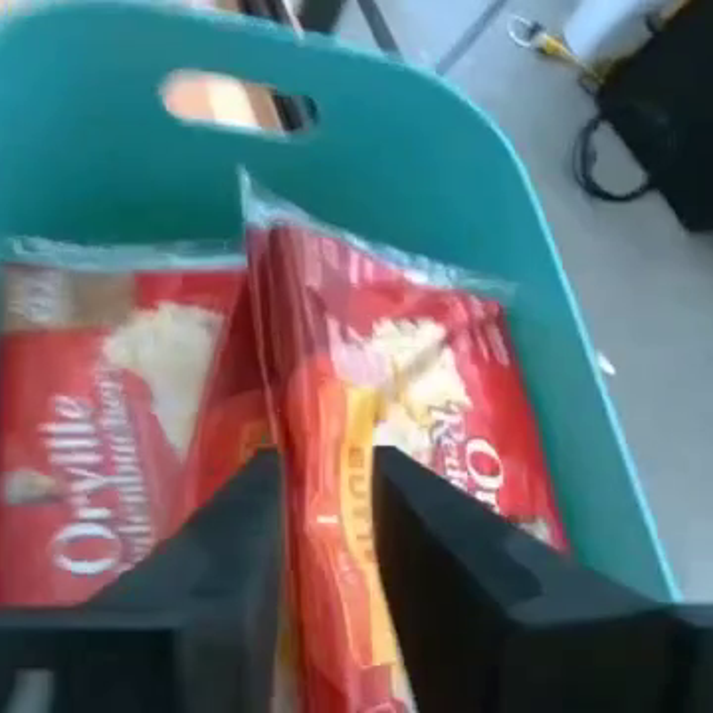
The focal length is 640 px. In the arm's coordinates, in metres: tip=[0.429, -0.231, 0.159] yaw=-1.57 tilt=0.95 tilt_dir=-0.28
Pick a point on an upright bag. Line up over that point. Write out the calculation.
Upright bag: pixel (397, 377)
Spot straight below the gripper: (149, 613)
Gap right in the image ~ 0.039 m
Gap up in the image ~ 0.045 m
Image right, in the arm's axes = (cos(yaw), sin(yaw)) = (cos(-1.57), sin(-1.57)) = (0.001, -1.000)
Image up, in the arm's axes = (-sin(yaw), cos(yaw)) = (1.000, 0.001)
Move = gap right * image right + gap up * image up = 0.039 * (0.001, -1.000) + 0.045 * (1.000, 0.001) = (0.045, -0.039) m
New position = tip + move = (0.429, -0.231) + (0.045, -0.039) = (0.474, -0.270) m
Distance to move = sqrt(0.045**2 + (-0.039)**2) = 0.060 m
Lined up to begin with (within 0.02 m)? 0.060 >= 0.02, so no
